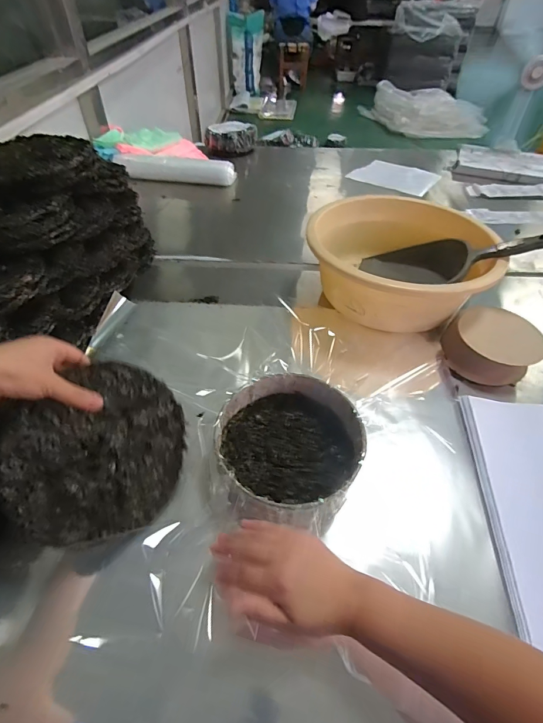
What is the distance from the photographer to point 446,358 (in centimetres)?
67.5

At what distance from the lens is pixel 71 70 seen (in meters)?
1.09

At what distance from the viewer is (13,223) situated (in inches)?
20.88

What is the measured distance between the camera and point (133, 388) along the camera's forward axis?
1.498ft

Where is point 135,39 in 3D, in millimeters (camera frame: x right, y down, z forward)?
(-550, -1299, 1518)

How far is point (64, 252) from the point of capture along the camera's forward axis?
0.58 metres

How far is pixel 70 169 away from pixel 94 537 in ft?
1.74

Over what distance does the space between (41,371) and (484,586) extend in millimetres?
535

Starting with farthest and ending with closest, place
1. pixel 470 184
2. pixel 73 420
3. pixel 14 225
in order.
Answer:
pixel 470 184
pixel 14 225
pixel 73 420

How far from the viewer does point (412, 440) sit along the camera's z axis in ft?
1.82

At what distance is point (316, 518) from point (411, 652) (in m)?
0.14

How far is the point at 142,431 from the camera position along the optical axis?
463 millimetres

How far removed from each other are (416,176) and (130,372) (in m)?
1.21

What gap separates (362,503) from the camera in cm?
51.3

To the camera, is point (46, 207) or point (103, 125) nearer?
point (46, 207)

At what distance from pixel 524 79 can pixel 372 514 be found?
1.44 m

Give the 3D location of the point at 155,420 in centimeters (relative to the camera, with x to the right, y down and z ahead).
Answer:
(-14.6, 7.4, 47.1)

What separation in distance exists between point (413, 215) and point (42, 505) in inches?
32.37

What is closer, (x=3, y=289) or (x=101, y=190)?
(x=3, y=289)

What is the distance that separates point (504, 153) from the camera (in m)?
1.30

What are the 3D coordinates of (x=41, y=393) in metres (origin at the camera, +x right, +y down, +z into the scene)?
(-0.234, 0.033, 0.383)

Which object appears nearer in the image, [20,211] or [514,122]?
[20,211]

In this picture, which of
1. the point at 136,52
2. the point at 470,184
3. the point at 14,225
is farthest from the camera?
the point at 136,52
